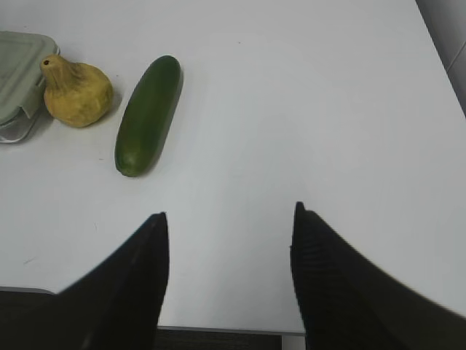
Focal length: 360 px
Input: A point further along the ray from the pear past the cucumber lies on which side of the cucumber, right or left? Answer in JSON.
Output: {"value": "right"}
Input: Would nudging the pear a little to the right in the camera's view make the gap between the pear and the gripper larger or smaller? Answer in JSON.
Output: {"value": "smaller"}
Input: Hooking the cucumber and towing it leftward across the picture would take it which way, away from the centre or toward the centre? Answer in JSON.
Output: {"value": "away from the centre"}
